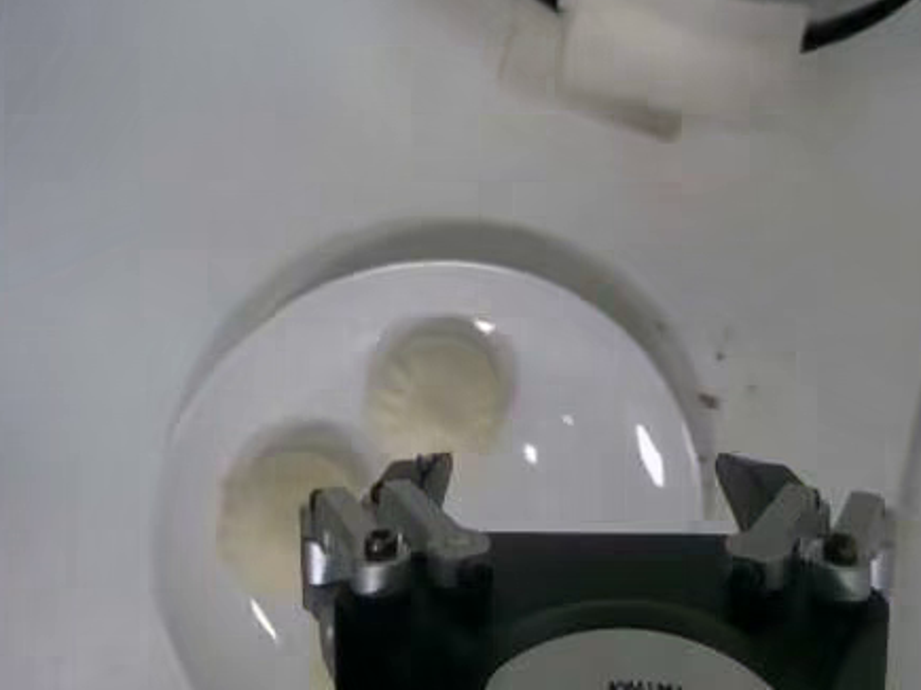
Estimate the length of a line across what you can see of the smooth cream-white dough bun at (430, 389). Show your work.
True span ≈ 8.3 cm
Opposite edges: (367, 389), (509, 389)
Span in the image = 509 - 367 = 142 px
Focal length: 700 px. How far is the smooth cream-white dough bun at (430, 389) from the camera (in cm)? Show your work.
Distance from the camera = focal length * true span / span in the image = 700 * 8.3 / 142 = 40.9 cm
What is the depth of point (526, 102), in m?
0.422
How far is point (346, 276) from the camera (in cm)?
40.9
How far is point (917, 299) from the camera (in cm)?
47.0
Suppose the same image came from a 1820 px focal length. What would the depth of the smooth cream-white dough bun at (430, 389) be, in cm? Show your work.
Distance from the camera = focal length * true span / span in the image = 1820 * 8.3 / 142 = 106.4 cm
